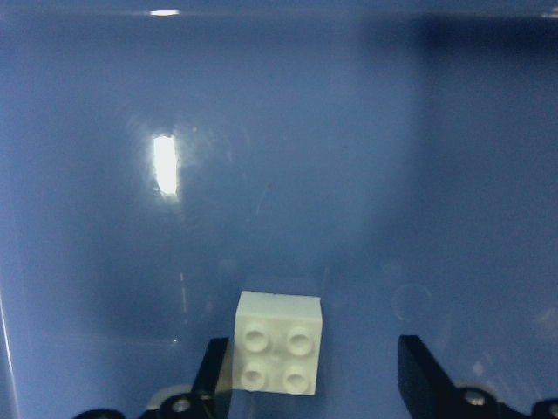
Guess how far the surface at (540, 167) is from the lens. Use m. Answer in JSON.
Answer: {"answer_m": 0.152}
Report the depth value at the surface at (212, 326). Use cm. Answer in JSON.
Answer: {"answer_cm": 17.0}
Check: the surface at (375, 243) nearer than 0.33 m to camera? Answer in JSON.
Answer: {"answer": true}
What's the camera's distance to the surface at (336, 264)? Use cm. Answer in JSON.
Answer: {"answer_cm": 16.3}
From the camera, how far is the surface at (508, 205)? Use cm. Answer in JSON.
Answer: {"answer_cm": 15.5}
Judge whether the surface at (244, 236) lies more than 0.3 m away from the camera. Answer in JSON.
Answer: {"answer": false}
